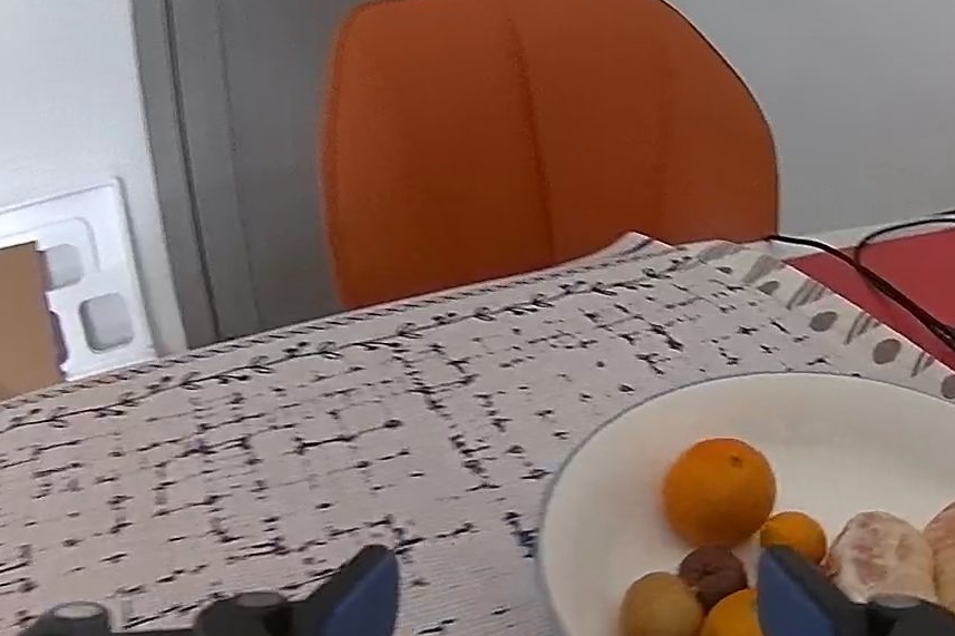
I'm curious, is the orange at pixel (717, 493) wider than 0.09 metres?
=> no
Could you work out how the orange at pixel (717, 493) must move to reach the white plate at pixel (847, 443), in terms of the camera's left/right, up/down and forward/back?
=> 0.063 metres right, 0.012 metres up and 0.050 metres forward
